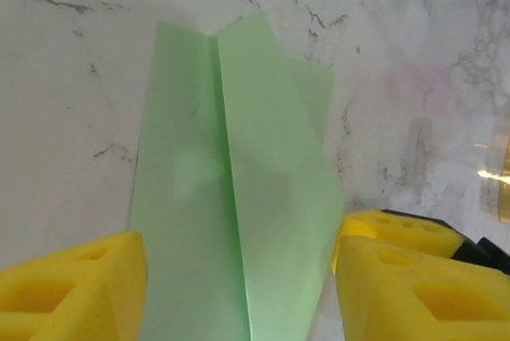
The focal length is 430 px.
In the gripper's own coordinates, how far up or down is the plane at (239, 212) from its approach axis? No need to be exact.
down 4 cm

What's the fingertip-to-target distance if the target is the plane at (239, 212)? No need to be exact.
7 cm

